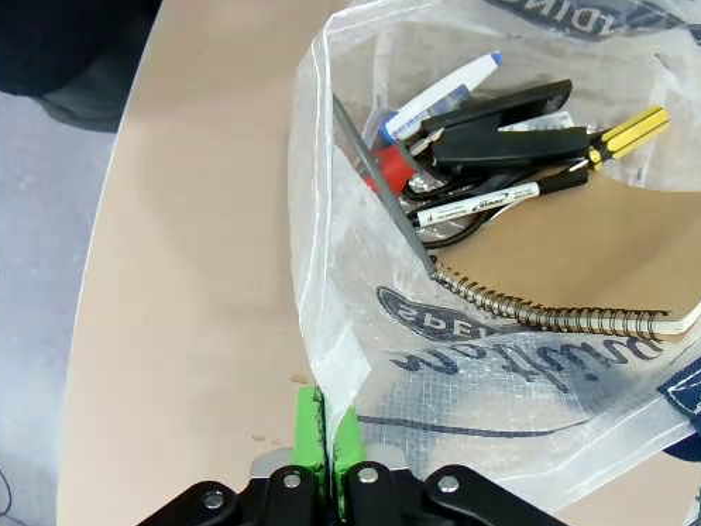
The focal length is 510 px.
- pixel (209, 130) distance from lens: 37.3 centimeters.
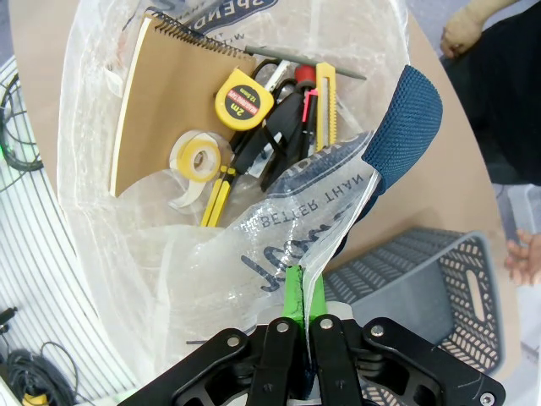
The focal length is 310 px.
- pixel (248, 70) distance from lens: 34.0 centimeters.
